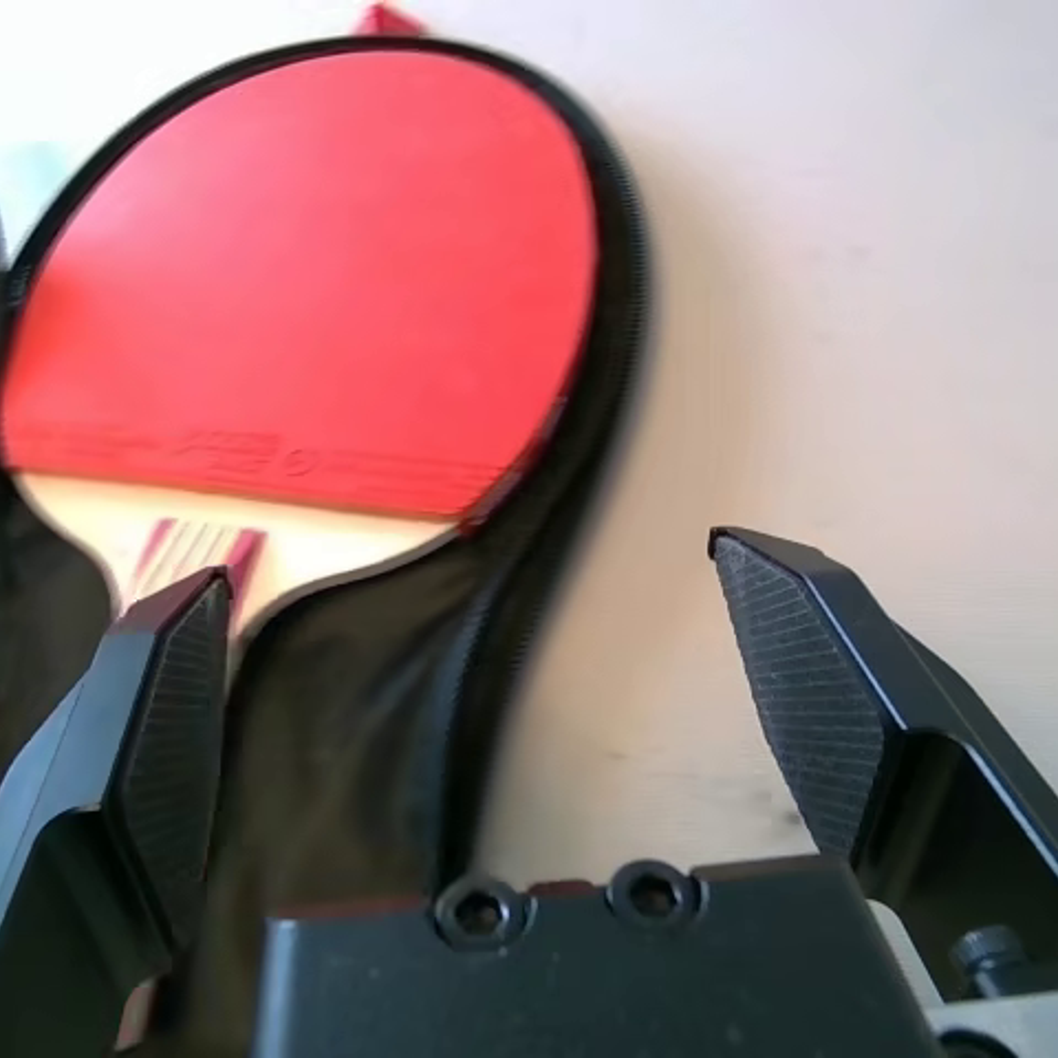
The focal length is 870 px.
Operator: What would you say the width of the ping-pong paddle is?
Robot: 15.2 centimeters
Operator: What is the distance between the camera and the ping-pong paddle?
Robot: 20.0 centimeters
